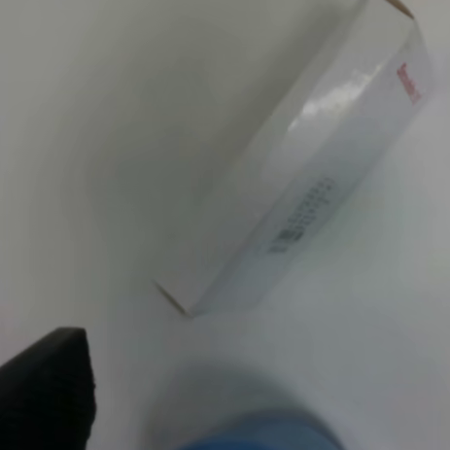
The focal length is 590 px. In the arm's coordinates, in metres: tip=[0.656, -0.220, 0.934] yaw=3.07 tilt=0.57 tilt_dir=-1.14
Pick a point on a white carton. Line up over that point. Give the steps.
White carton: at (303, 166)
Where the gripper would land: (406, 319)
Error right in the picture ~ -0.031 m
Error up in the picture ~ 0.063 m
Picture right, in the arm's axes = (cos(yaw), sin(yaw)) = (cos(3.07), sin(3.07)) = (-0.997, 0.072)
Picture up, in the arm's axes = (-sin(yaw), cos(yaw)) = (-0.072, -0.997)
Move = error right * picture right + error up * picture up = -0.031 * (-0.997, 0.072) + 0.063 * (-0.072, -0.997) = (0.026, -0.065) m
New position = tip + move = (0.656, -0.220) + (0.026, -0.065) = (0.682, -0.285) m
Distance to move = sqrt(0.026**2 + (-0.065)**2) = 0.070 m
Lined up before moving (within 0.02 m)? 0.070 >= 0.02, so no
